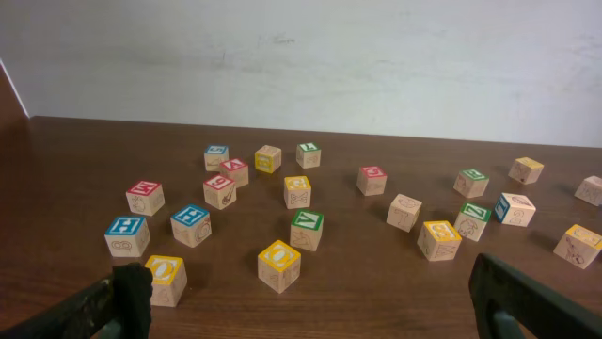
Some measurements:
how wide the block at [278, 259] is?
4.3 centimetres
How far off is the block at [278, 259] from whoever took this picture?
28.7 centimetres
